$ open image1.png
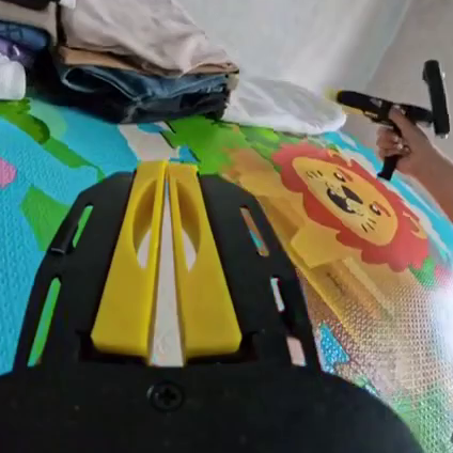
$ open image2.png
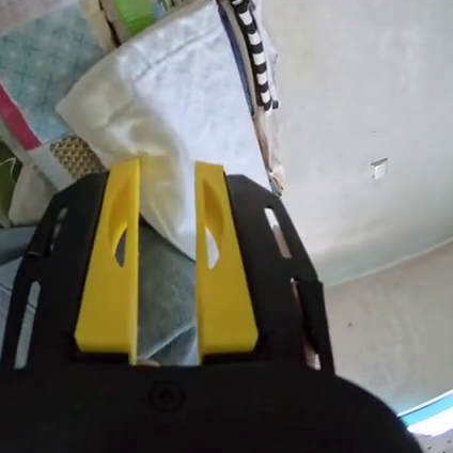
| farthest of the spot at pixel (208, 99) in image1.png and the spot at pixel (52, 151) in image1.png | The spot at pixel (208, 99) in image1.png |
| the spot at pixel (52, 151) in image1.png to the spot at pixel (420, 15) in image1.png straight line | 2093 mm |
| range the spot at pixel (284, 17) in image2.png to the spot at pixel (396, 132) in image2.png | 923 mm |
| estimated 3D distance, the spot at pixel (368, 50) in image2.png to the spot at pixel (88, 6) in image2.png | 1376 mm |
